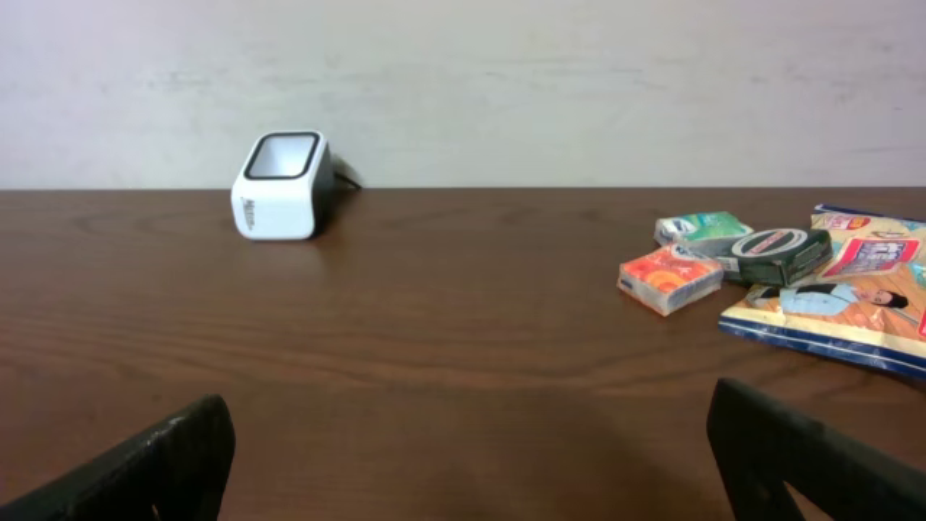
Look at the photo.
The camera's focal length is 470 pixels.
How big is the sideways gap from the hand to the white barcode scanner, and which way?
Answer:
Left by 18.4 centimetres
Advance the TCP 30 centimetres along its approach direction: would it remain short of the white barcode scanner? Reply YES or NO.
Answer:
YES
How far am I from the orange Kleenex tissue pack @ <673, 275>, measured at the fingertips?
Answer:
33.4 centimetres
